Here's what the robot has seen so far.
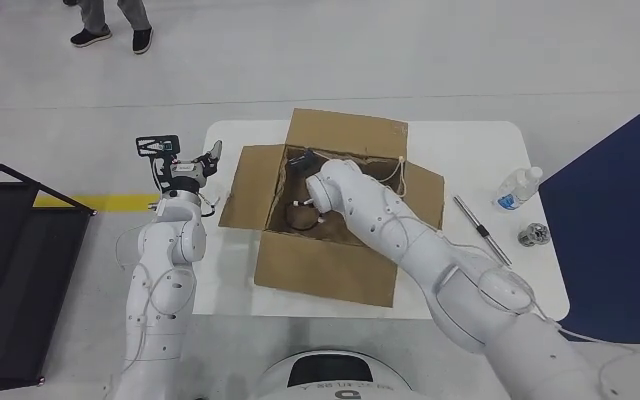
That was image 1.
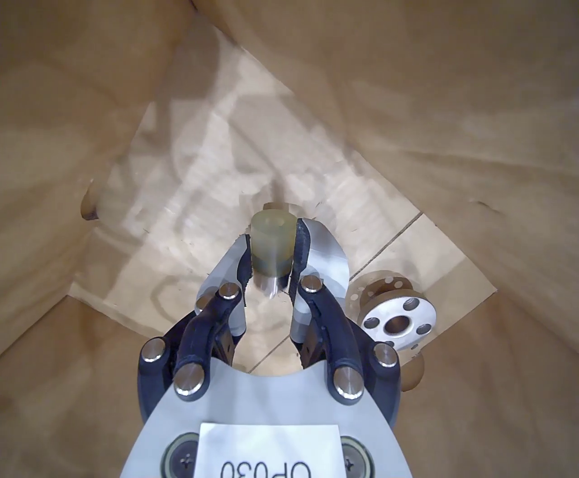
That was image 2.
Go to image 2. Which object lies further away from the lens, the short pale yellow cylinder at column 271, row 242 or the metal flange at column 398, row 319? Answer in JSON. {"value": "metal flange"}
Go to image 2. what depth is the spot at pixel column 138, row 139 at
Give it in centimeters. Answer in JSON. {"value_cm": 12.5}
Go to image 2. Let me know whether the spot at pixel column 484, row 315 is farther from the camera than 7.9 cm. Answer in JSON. {"value": true}
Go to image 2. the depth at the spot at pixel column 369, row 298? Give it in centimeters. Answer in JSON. {"value_cm": 16.6}
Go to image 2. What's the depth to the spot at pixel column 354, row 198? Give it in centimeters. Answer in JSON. {"value_cm": 13.7}
